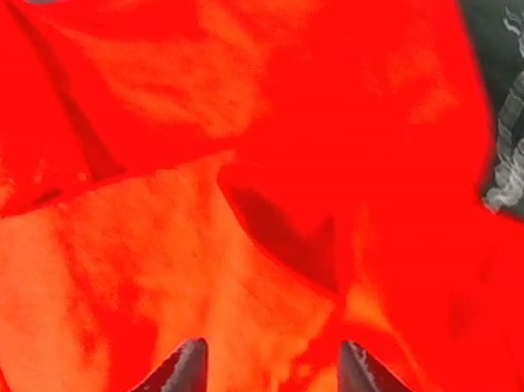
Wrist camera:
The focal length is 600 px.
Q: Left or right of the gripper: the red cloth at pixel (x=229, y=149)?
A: Left.
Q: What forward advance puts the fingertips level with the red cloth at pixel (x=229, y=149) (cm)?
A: Approximately 10.6 centimeters.
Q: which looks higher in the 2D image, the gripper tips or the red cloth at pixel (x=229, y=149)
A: The red cloth at pixel (x=229, y=149).
